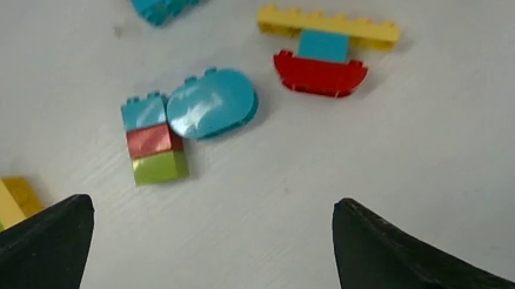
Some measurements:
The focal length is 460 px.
If a push sent the small cyan block at (320, 46) sliding toward the lime green lego at (164, 167), which direction would it head from the camera's viewpoint, left or right?
Answer:
left
If a horizontal line sweeps up the photo from its bottom edge, which would it touch first, the small cyan block at (320, 46) or the lime green lego at (164, 167)?
Answer:
the lime green lego
To pan the camera from the lime green lego at (164, 167) toward the small cyan block at (320, 46), which way should it not turn, left or right?
Answer:
left
